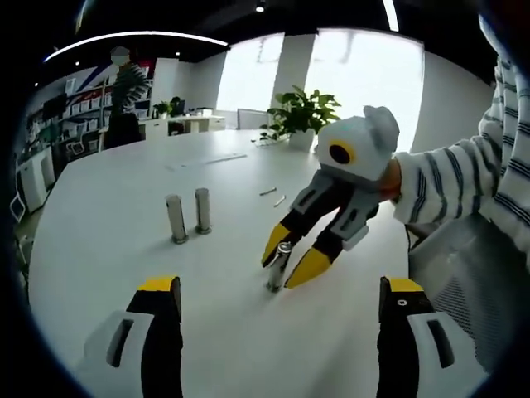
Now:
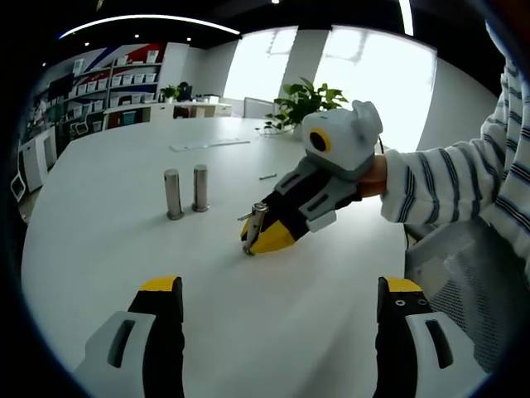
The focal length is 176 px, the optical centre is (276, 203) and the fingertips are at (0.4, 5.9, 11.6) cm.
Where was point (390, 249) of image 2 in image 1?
[392, 249]
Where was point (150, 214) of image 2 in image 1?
[154, 239]
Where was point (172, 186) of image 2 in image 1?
[175, 211]
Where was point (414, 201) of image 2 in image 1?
[425, 201]
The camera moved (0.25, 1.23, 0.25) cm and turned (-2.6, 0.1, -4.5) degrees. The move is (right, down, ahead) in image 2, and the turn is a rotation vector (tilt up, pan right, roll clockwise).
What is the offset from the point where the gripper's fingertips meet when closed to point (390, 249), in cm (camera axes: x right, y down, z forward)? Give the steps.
Match in image 1: (392, 249)
Lens distortion: too large to triangulate
Depth by eye ≈ 26.3 cm
Right of the camera ≈ 20.6 cm
Down from the camera ≈ 8.4 cm
Offset = (right, down, depth) - fingertips = (20.6, 8.4, 26.3) - (0.4, 5.9, 11.6) = (20.2, 2.5, 14.7) cm
Between the fingers? no
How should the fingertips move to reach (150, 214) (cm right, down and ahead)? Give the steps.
Match in image 1: (154, 239)
Lens distortion: too large to triangulate
Depth by eye ≈ 20.1 cm
Right of the camera ≈ -17.8 cm
Down from the camera ≈ 1.5 cm
Offset = (right, down, depth) - fingertips = (-17.8, 1.5, 20.1) - (0.4, 5.9, 11.6) = (-18.2, -4.4, 8.5) cm
Between the fingers? no
